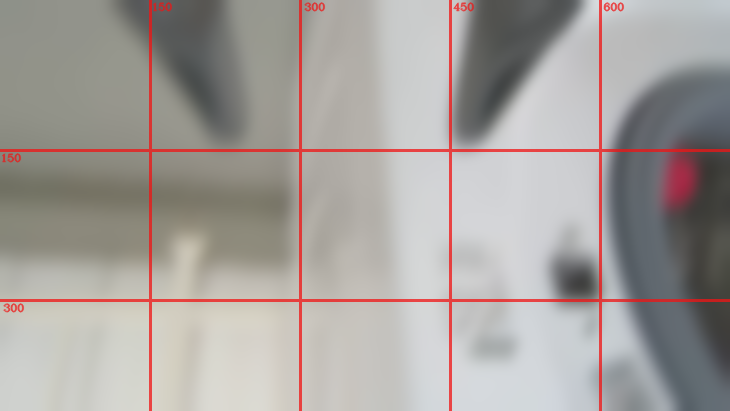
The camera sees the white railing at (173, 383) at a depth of 34 inches.
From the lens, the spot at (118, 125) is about 32 inches away.
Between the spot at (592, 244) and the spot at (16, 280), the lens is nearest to the spot at (592, 244).
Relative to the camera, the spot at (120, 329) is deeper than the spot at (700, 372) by 29 inches.
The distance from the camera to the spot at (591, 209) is 10 inches.
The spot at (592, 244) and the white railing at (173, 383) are 31 inches apart.
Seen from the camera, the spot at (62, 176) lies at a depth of 37 inches.
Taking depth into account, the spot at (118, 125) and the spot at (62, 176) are 8 inches apart.
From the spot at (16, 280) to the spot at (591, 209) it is 44 inches.
